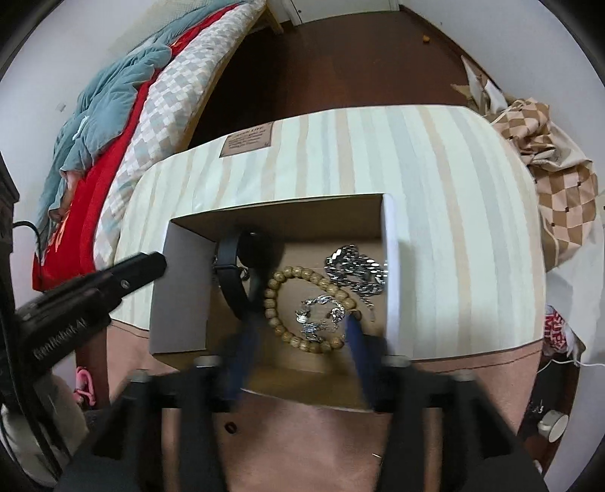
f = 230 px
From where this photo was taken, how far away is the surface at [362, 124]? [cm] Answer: 22cm.
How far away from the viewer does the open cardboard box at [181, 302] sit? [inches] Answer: 7in.
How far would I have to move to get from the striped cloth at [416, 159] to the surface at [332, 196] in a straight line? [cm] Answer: 12cm.
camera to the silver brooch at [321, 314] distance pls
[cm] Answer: 19cm.
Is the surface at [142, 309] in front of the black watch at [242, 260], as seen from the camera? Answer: No.
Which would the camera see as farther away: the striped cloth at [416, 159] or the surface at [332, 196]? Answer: The striped cloth at [416, 159].
